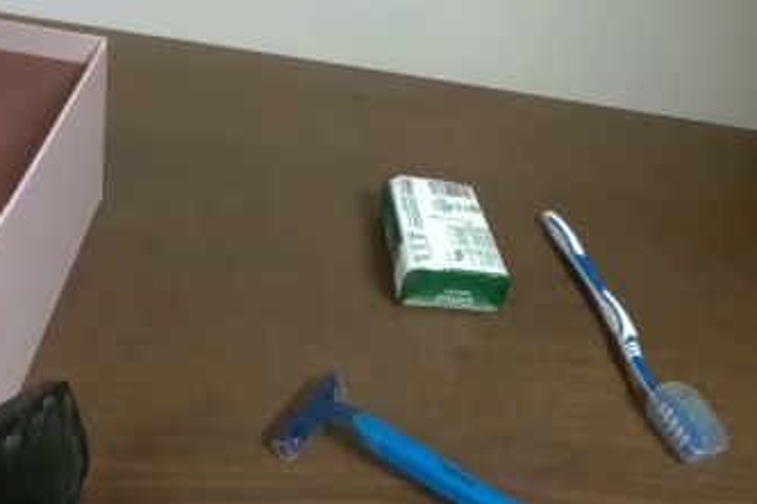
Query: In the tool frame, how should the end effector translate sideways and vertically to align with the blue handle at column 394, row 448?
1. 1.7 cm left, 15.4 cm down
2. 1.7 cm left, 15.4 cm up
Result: 1
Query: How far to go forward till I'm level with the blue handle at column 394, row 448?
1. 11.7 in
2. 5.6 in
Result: 2
